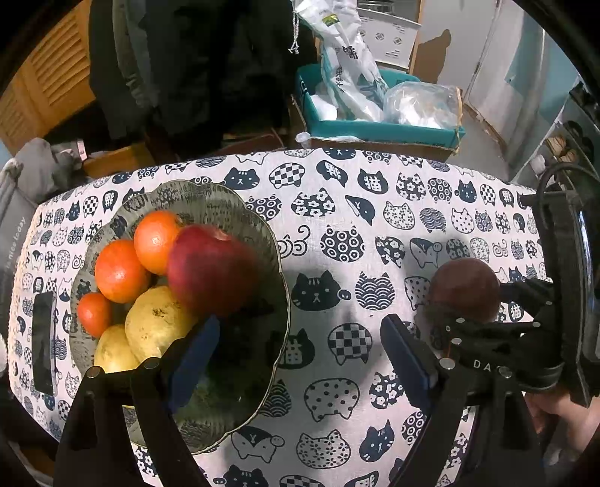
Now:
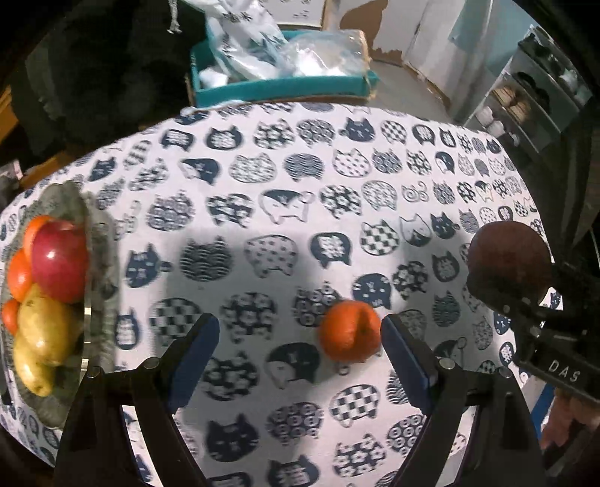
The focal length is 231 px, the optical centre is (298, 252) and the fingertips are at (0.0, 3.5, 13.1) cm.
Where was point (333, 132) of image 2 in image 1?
[450, 191]
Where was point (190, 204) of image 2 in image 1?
[361, 240]
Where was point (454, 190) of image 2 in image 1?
[524, 247]
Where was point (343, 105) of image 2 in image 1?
[455, 166]
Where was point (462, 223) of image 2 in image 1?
[527, 275]
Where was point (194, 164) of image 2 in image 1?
[353, 202]
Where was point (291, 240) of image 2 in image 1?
[429, 281]
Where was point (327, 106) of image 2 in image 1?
[445, 166]
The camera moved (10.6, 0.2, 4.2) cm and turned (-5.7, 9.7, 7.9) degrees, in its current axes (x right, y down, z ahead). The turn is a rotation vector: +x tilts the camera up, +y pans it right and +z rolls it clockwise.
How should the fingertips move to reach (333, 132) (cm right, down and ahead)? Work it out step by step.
Match in image 1: (450, 191)
Lens distortion: too large to triangulate
Depth by eye ≈ 22.8 cm
Right of the camera ≈ 3.9 cm
Down from the camera ≈ -13.3 cm
From the fingertips = (right, down, depth) - fingertips = (3.9, -13.3, 22.8) - (0.0, 3.5, 13.1) = (3.9, -16.8, 9.7) cm
Is that point where the fingertips would close? no
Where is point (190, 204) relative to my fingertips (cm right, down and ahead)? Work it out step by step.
Match in image 1: (361, 240)
Lens distortion: too large to triangulate
Depth by eye ≈ 16.9 cm
Right of the camera ≈ -8.7 cm
Down from the camera ≈ -3.9 cm
From the fingertips = (right, down, depth) - fingertips = (-8.7, -3.9, 16.9) - (0.0, 3.5, 13.1) = (-8.7, -7.4, 3.8) cm
Is that point where the fingertips would close? no
